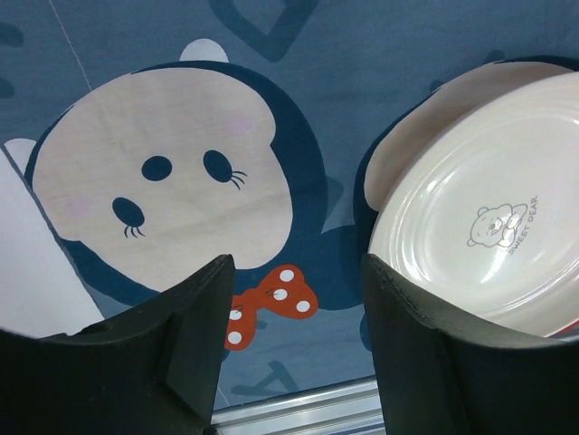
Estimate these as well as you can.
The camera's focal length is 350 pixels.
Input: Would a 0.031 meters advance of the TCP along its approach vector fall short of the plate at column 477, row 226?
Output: Yes
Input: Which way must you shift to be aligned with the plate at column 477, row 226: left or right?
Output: Should be right.
